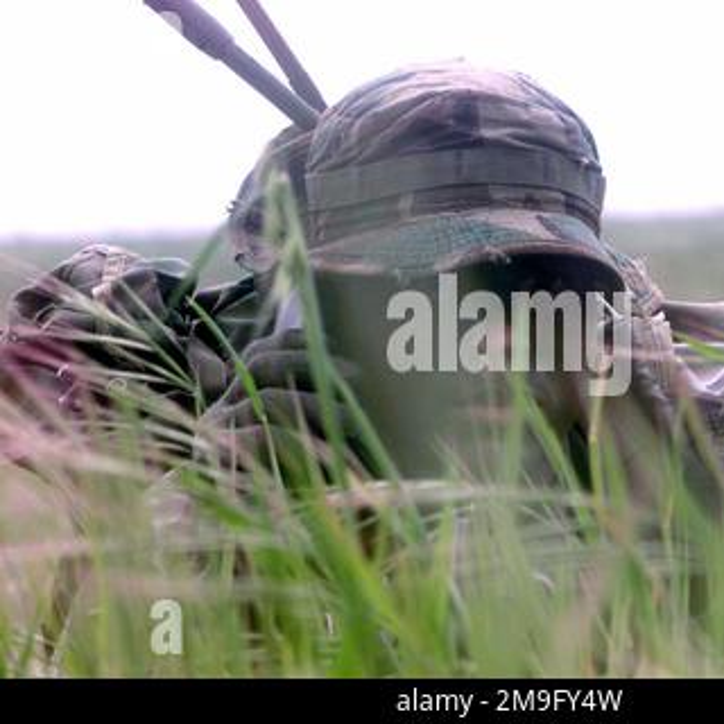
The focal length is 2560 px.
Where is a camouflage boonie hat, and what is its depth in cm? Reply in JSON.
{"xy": [451, 175], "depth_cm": 155.6}
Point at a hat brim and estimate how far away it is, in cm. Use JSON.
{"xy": [462, 243], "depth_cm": 150.0}
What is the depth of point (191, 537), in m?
1.276
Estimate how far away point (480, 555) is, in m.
1.225
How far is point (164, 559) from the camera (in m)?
1.265
